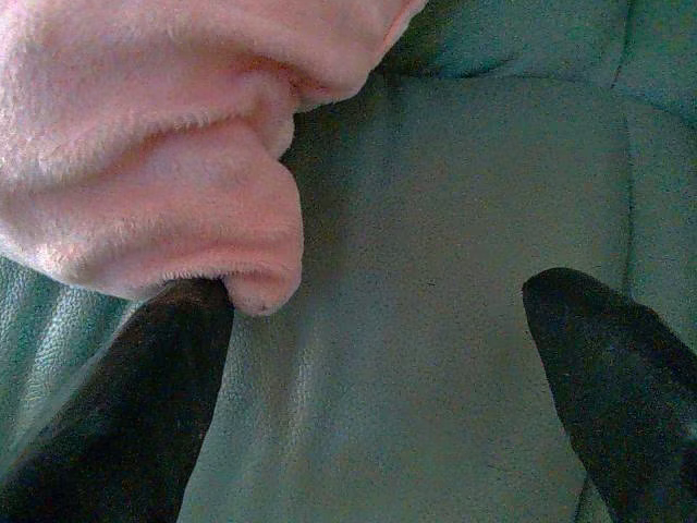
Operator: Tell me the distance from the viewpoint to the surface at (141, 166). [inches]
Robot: roughly 3.0 in
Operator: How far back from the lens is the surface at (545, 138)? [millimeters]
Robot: roughly 171 mm
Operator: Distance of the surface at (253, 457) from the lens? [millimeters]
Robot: roughly 125 mm
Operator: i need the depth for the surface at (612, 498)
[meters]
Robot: roughly 0.072 m
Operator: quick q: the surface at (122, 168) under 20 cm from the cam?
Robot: yes
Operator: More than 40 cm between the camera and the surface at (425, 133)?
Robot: no
